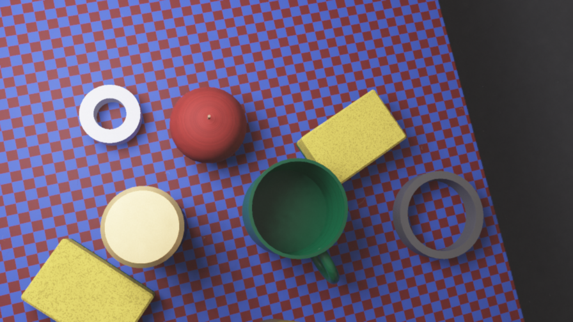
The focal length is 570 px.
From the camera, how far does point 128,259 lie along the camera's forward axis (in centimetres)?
45.1

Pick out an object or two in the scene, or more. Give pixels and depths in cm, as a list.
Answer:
- can (143, 227): 45.5 cm
- sponge (353, 137): 57.8 cm

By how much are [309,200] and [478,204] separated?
0.180m

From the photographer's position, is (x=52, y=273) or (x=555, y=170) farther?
(x=555, y=170)

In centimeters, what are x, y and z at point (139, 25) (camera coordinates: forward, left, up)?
(59.8, 15.5, 14.2)

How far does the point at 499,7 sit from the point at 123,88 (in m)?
0.605

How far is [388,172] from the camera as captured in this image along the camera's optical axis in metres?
0.619

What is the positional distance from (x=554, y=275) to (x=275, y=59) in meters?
0.588

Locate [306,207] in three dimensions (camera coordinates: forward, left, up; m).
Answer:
(0.597, -0.021, -0.049)

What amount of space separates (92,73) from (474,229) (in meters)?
0.430

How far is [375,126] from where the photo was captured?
0.583 metres

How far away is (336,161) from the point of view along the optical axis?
0.572 m

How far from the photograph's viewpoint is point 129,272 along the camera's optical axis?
1.858 feet

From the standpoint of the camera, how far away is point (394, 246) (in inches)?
24.01

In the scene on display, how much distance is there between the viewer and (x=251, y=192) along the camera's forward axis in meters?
0.512

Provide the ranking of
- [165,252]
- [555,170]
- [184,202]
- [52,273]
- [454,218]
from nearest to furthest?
[165,252] → [52,273] → [184,202] → [454,218] → [555,170]

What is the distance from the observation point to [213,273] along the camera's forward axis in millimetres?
578

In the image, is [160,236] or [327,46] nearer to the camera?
[160,236]
